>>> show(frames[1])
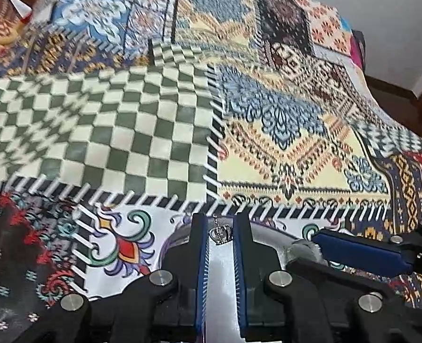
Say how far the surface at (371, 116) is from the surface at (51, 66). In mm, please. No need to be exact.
about 542 mm
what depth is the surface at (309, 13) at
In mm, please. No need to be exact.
about 607 mm
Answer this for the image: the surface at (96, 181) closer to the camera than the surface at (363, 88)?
yes
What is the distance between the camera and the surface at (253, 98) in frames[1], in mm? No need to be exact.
about 260 mm
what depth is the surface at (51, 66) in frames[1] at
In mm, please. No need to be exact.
about 317 mm
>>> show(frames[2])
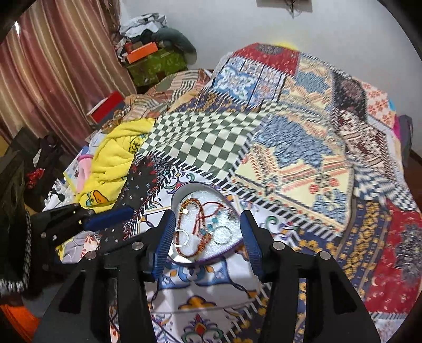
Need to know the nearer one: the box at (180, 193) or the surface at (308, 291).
the surface at (308, 291)
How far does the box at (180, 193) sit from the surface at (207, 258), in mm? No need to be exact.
about 87 mm
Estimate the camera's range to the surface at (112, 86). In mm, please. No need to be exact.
about 1319 mm
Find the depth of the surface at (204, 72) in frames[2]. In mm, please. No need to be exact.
about 808 mm
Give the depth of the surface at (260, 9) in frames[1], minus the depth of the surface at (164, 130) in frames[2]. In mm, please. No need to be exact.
194 mm
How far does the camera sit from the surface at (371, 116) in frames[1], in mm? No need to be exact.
about 485 mm
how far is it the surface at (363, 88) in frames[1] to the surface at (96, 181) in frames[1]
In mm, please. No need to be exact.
about 619 mm
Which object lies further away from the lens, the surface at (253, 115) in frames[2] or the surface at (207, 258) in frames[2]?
the surface at (253, 115) in frames[2]
